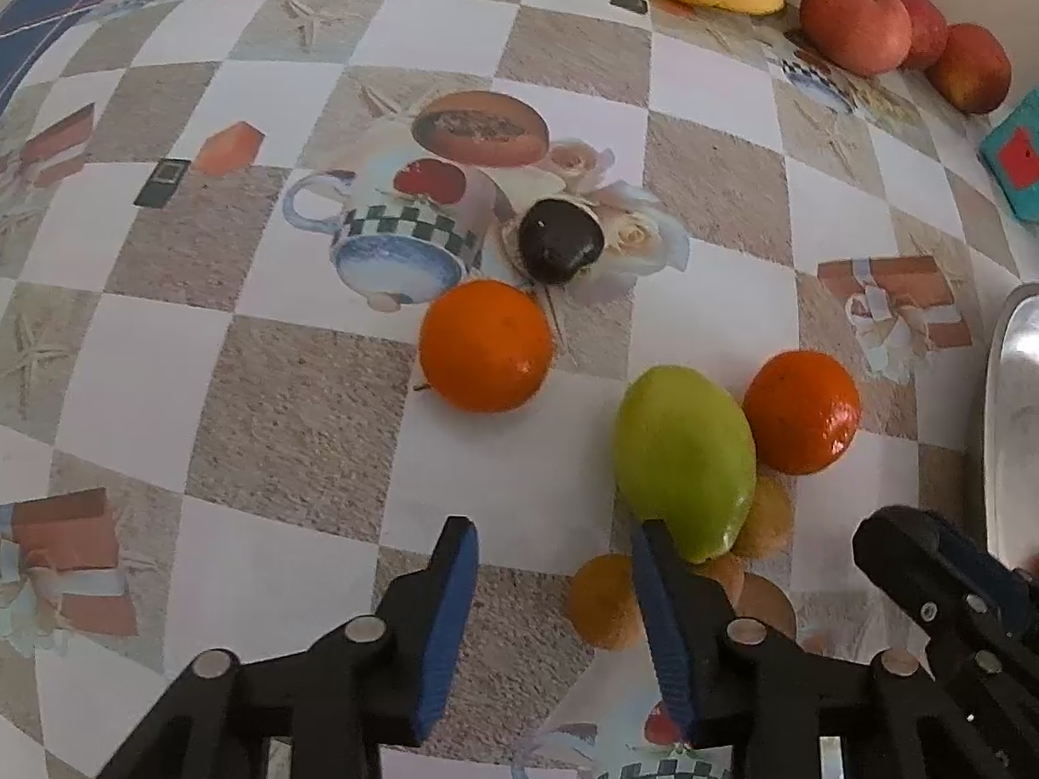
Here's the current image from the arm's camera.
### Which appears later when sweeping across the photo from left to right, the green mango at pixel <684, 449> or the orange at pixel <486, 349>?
The green mango

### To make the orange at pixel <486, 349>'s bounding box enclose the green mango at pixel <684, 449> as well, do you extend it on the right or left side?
Right

